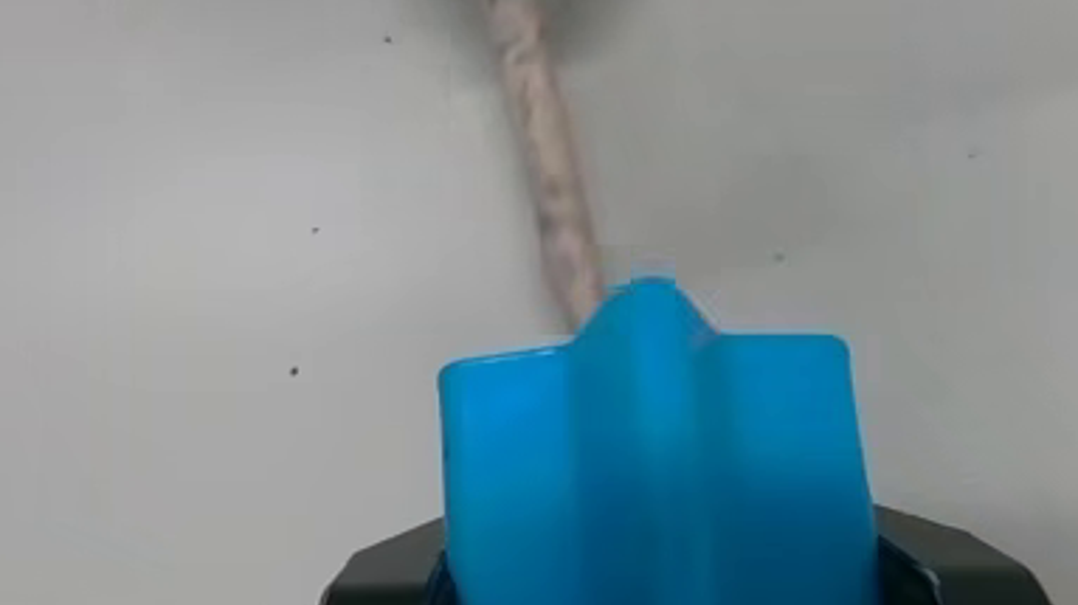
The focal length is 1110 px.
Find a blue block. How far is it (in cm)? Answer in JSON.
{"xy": [662, 538], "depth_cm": 7.3}
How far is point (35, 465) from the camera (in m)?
0.105
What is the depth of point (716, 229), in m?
0.109
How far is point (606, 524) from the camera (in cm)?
7.6
